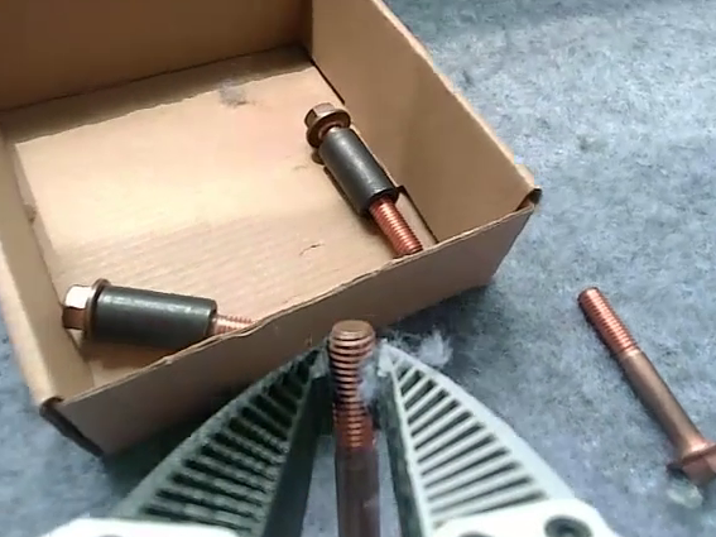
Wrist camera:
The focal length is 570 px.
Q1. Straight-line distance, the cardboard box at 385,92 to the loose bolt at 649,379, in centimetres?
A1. 14.6

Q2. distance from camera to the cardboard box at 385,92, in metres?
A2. 0.231

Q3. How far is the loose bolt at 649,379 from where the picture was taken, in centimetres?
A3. 19.8

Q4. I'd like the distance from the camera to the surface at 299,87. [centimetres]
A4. 26.8

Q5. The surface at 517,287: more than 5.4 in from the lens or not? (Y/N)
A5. Y

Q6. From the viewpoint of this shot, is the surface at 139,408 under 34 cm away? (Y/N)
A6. Y

